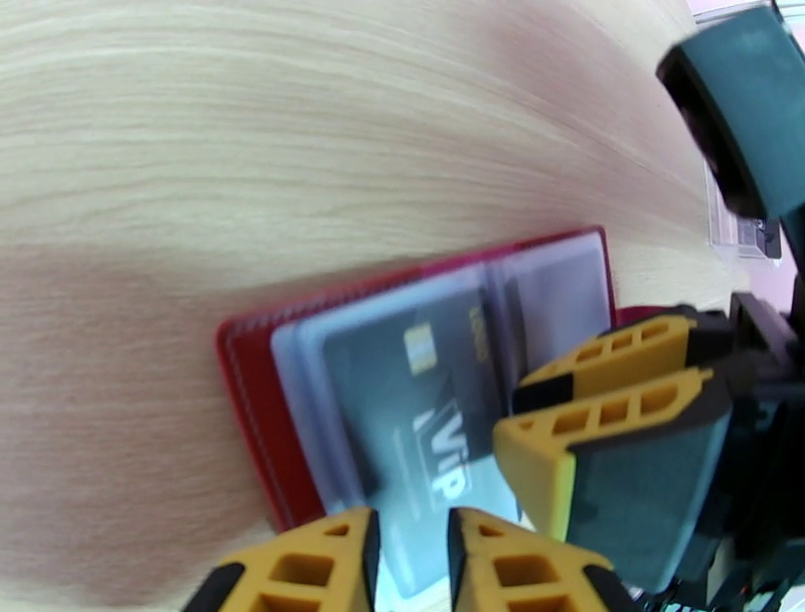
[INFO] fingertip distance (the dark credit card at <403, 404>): 1.2 in
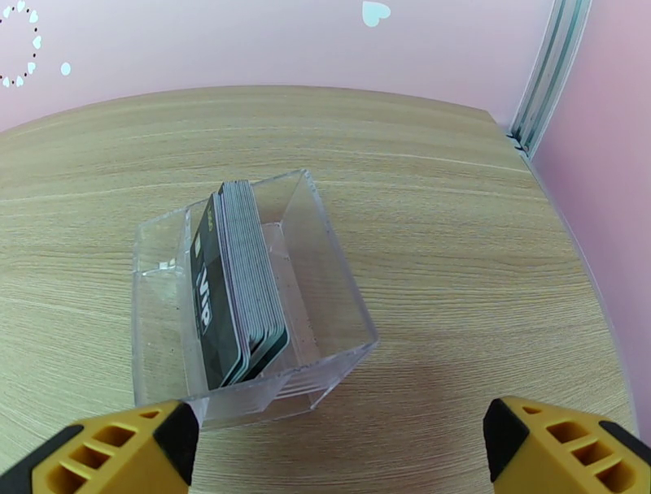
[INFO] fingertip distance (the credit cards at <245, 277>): 2.7 in
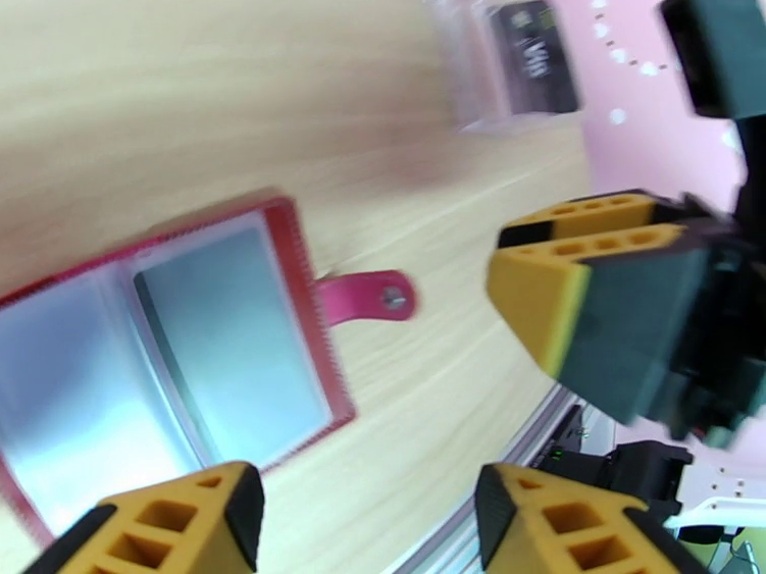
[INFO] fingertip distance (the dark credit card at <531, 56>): 11.3 in
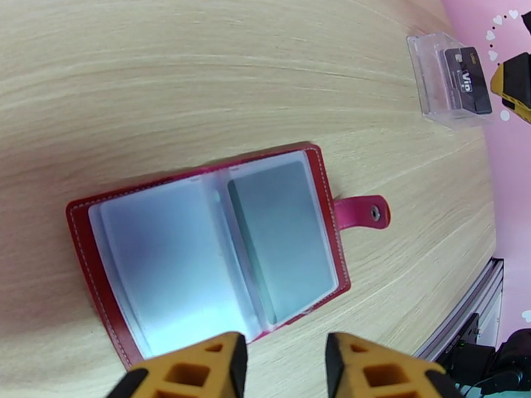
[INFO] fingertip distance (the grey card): 3.3 in
